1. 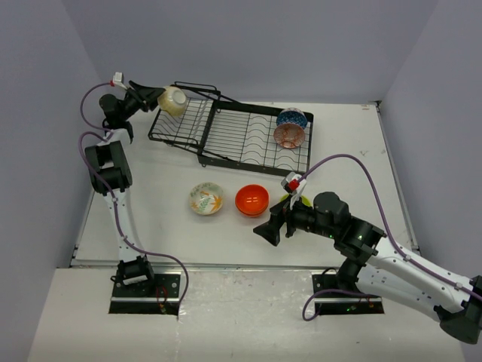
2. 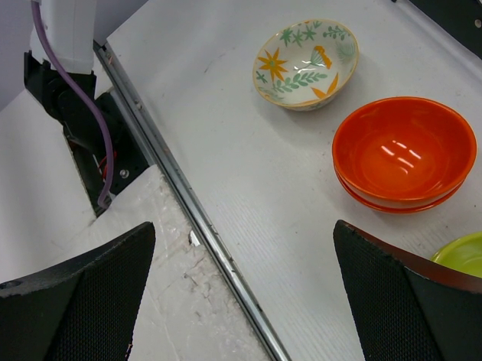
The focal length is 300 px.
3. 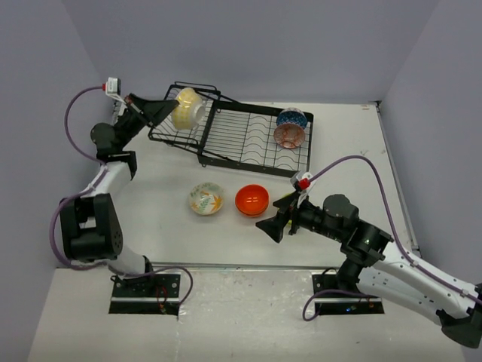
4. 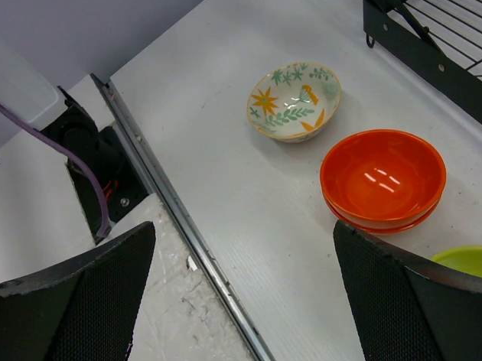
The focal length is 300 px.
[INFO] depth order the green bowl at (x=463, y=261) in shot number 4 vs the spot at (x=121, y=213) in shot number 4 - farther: the spot at (x=121, y=213) in shot number 4
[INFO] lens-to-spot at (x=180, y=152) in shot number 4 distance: 47.8 centimetres
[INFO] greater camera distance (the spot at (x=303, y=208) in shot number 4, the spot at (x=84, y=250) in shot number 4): the spot at (x=84, y=250) in shot number 4
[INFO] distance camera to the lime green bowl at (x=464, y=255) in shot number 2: 22.1 centimetres
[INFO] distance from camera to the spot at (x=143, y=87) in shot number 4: 58.9 centimetres
